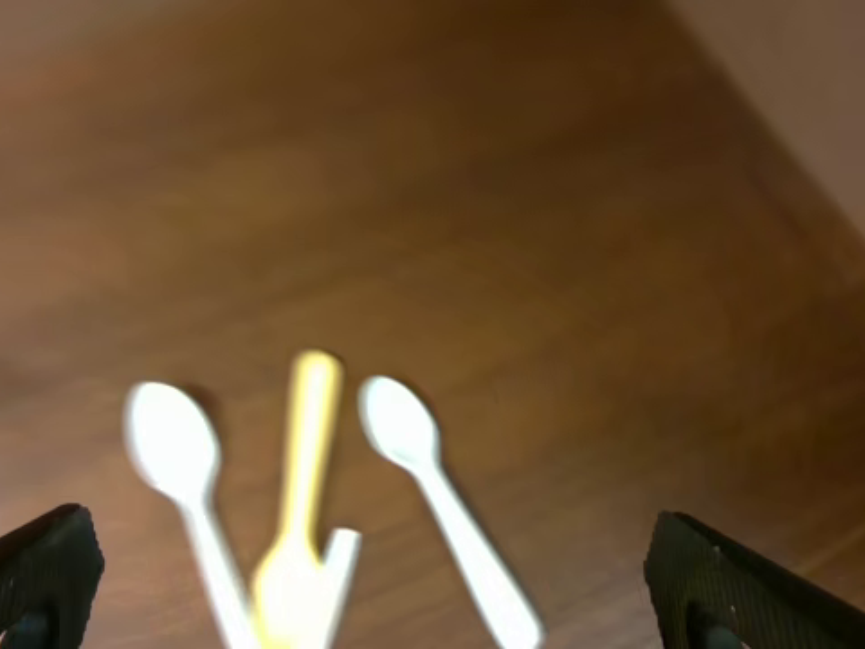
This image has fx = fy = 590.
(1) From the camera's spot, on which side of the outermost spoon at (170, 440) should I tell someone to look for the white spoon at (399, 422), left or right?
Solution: Right.
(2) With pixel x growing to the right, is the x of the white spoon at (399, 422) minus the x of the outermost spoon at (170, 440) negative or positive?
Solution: Positive.
